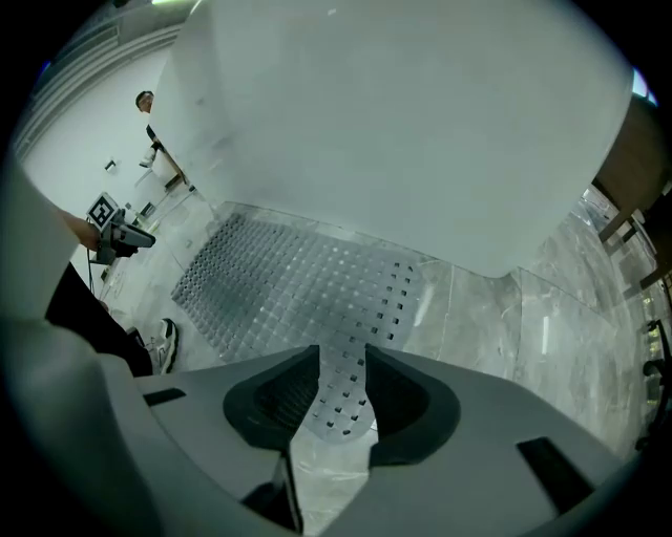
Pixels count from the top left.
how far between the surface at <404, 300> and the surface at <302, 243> ~10.5in
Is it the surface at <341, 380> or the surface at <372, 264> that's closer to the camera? the surface at <341, 380>
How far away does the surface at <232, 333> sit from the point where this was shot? ~11.8in
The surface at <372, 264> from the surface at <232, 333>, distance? ~13.5in
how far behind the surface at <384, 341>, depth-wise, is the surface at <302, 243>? ~5.3in
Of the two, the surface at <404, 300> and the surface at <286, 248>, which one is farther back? the surface at <286, 248>
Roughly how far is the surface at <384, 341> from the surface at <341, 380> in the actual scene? ~3.8in
